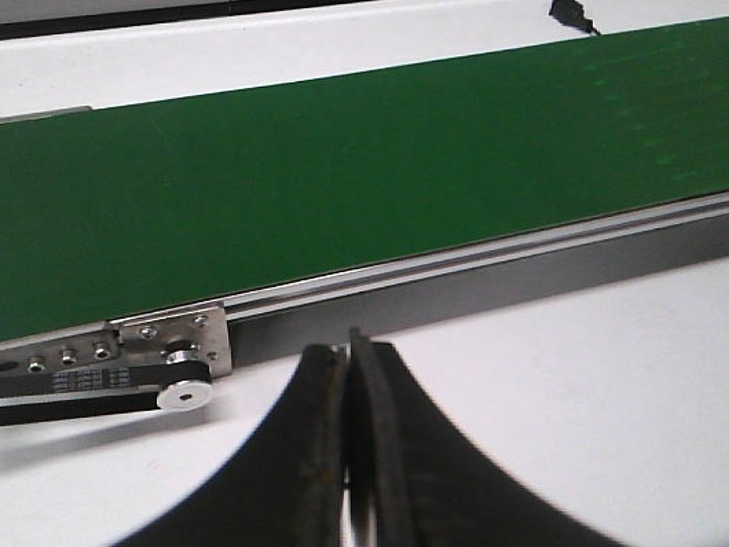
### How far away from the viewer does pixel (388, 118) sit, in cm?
41 centimetres or so.

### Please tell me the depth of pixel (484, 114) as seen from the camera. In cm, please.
The depth is 42 centimetres.

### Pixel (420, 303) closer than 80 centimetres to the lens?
Yes.

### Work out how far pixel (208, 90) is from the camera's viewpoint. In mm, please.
Somewhere near 524 millimetres.

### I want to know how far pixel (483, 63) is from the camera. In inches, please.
It's about 18 inches away.

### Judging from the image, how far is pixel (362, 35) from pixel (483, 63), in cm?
Approximately 17 centimetres.

